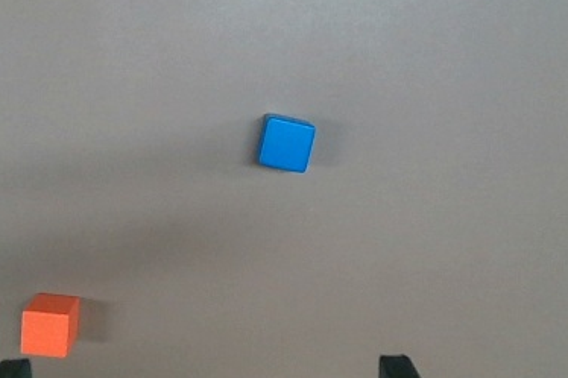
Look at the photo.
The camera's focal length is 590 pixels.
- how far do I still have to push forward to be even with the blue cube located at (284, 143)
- 44.1 centimeters.
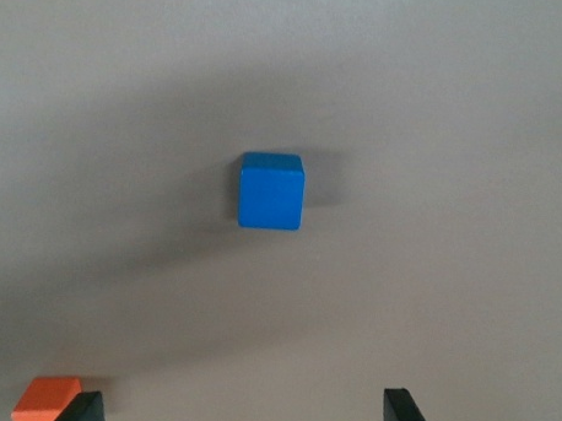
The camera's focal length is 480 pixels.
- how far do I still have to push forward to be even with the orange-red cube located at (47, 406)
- 28.3 centimeters.
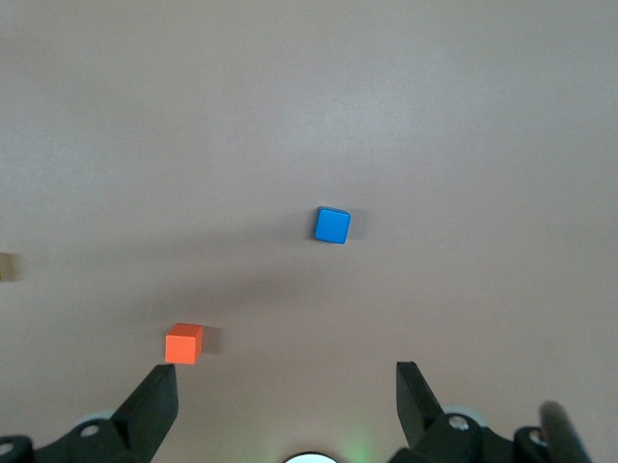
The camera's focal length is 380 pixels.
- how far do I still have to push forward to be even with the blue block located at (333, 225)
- 43.8 centimeters.
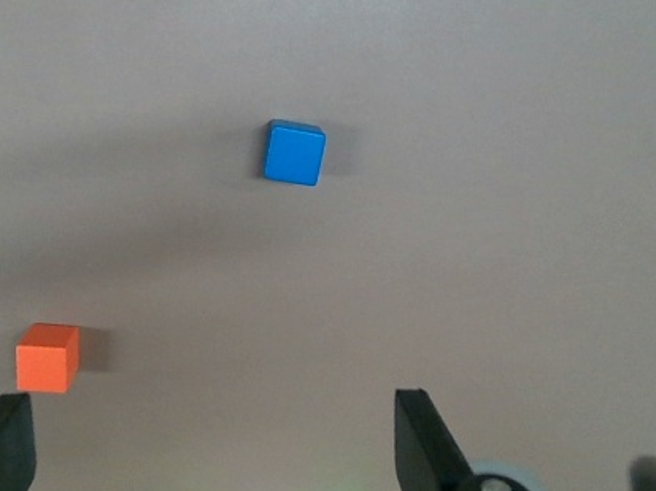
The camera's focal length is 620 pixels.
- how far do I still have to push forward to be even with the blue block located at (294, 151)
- 40.4 centimeters.
